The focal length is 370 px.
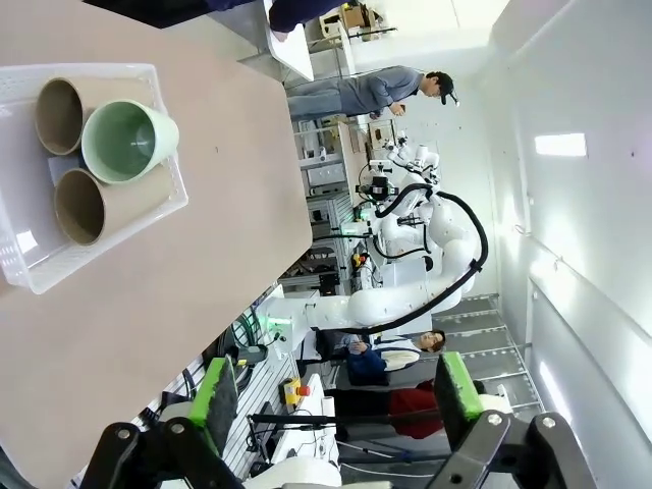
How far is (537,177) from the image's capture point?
10.559 ft

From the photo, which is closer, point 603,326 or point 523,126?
point 603,326

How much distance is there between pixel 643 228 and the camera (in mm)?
1607

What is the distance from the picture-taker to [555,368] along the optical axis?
3022 millimetres

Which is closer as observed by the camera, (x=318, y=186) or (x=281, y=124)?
(x=281, y=124)

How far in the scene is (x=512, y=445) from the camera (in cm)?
8.4

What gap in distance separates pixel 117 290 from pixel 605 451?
3174mm

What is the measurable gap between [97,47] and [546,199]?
11.888 ft

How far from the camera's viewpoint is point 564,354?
2828 millimetres

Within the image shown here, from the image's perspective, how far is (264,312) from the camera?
116.8 cm

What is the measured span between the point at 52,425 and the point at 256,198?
0.693 meters

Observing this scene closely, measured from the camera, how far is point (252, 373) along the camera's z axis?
1.022 metres

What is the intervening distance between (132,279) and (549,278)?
3635 mm

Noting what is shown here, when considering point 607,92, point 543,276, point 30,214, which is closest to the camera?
point 30,214

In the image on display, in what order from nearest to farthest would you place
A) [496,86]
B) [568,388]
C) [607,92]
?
[607,92]
[568,388]
[496,86]

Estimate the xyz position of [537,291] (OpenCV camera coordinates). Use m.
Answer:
(2.278, 0.451, 3.509)

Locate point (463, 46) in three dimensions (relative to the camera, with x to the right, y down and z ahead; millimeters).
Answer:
(1672, -2477, 3806)

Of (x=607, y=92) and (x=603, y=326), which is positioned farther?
(x=603, y=326)

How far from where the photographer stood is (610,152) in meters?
1.872

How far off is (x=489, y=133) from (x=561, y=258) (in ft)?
7.627

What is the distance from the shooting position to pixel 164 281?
536mm

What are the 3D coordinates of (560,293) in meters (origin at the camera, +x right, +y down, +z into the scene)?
(2.165, 0.405, 2.907)

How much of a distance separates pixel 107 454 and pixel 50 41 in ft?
1.616
